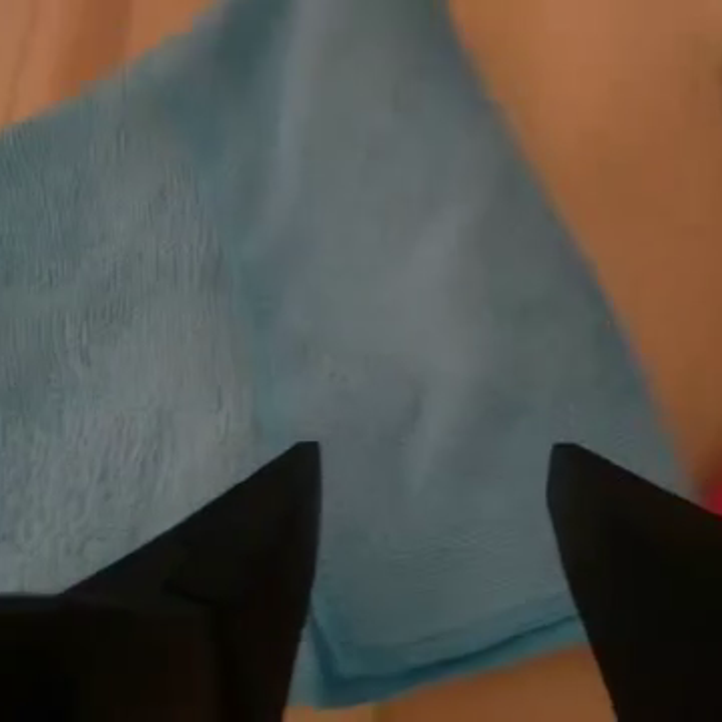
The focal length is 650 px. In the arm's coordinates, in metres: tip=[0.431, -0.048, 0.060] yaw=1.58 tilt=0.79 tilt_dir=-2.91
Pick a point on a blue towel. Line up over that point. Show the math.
Blue towel: pixel (285, 343)
Going straight down, the gripper lands at: (482, 536)
Gap right in the image ≈ -0.053 m
Gap up in the image ≈ 0.055 m
Image right, in the arm's axes = (cos(yaw), sin(yaw)) = (cos(1.58), sin(1.58)) = (-0.009, 1.000)
Image up, in the arm's axes = (-sin(yaw), cos(yaw)) = (-1.000, -0.009)
Move = gap right * image right + gap up * image up = -0.053 * (-0.009, 1.000) + 0.055 * (-1.000, -0.009) = (-0.055, -0.053) m
New position = tip + move = (0.431, -0.048) + (-0.055, -0.053) = (0.376, -0.101) m
Length of the move = sqrt((-0.055)^2 + (-0.053)^2) = 0.076 m
Already lined up (within 0.02 m)? 0.076 >= 0.02, so no
